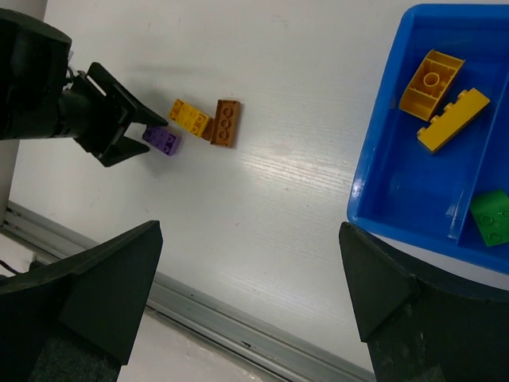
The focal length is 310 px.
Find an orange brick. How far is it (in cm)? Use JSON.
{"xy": [228, 109], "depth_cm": 42.5}
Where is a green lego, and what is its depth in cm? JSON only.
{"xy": [490, 206], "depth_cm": 28.2}
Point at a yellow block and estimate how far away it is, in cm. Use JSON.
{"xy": [184, 114], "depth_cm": 43.0}
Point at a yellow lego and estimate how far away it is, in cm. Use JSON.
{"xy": [458, 114], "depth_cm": 28.5}
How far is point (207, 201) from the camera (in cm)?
44.1
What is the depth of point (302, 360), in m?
0.374
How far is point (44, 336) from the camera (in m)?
0.071
